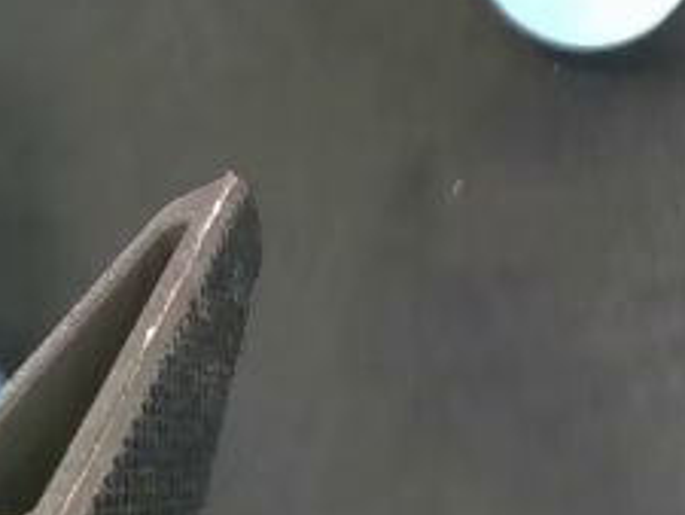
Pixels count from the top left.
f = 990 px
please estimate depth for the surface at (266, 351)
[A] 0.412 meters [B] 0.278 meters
B
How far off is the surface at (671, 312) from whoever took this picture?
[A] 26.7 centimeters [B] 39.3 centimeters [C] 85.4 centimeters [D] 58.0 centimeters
A
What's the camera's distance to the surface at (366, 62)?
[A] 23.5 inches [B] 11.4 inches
B
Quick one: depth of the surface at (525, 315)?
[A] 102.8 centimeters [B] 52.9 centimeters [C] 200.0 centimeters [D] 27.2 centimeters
D
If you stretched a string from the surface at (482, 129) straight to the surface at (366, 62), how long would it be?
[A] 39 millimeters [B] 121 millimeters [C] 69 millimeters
A
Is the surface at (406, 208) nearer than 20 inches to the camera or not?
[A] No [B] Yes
B
